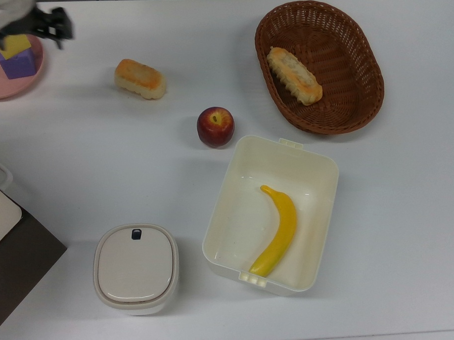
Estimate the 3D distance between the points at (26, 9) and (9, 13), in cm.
2.5
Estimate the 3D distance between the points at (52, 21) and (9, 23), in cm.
8.3
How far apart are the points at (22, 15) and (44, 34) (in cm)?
10.5
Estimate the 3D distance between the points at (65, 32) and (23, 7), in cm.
12.4
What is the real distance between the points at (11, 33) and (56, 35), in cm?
9.1
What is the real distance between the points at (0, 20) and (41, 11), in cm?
10.7
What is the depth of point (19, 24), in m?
0.61
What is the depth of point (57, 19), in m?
0.66
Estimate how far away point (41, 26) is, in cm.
67.2
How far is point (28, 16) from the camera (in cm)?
61.0
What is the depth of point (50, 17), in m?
0.66
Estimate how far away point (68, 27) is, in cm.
68.8
